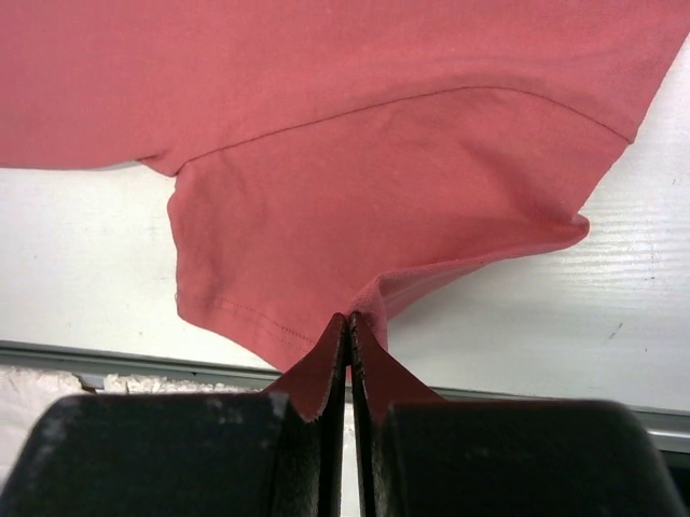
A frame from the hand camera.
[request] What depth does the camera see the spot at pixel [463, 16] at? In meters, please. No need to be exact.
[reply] Estimated at 0.17 m.
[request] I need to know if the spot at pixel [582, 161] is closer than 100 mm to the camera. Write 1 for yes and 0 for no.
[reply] 0
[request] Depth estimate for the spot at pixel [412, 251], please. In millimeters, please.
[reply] It's 199 mm away.
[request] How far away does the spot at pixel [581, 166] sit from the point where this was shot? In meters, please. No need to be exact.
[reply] The spot at pixel [581, 166] sits about 0.17 m away.
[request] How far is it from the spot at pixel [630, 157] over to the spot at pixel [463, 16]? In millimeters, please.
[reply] Looks like 89 mm.
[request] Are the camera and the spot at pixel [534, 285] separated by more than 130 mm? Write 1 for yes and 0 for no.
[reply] 1
